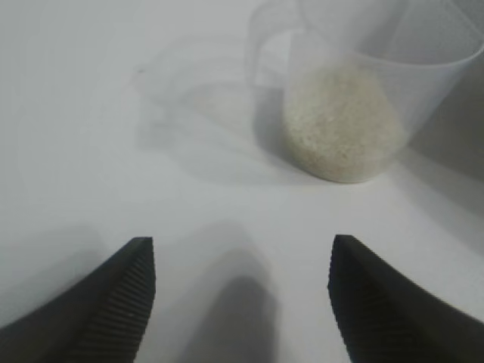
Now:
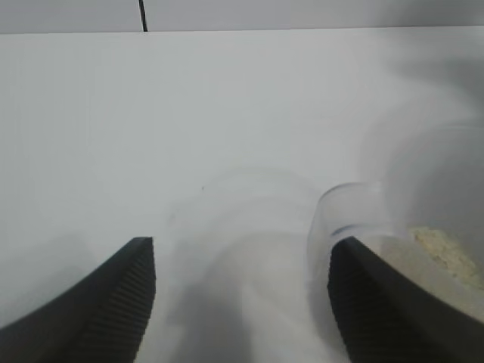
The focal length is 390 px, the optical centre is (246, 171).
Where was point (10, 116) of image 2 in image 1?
out of view
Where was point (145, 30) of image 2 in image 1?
out of view
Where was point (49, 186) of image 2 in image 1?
[45, 39]
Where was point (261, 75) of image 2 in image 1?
out of view
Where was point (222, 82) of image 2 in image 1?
out of view
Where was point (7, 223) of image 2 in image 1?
[14, 66]
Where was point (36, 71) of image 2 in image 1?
out of view
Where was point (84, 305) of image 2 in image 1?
on the gripper
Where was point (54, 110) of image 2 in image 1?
out of view
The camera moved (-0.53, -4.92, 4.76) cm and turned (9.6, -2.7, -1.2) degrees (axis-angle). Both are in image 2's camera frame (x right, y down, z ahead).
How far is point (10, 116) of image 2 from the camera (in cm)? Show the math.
Same point in image 1: out of view, so can't triangulate
Depth ≈ 25.2 cm
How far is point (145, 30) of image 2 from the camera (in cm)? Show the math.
Same point in image 1: out of view, so can't triangulate
Depth ≈ 34.8 cm
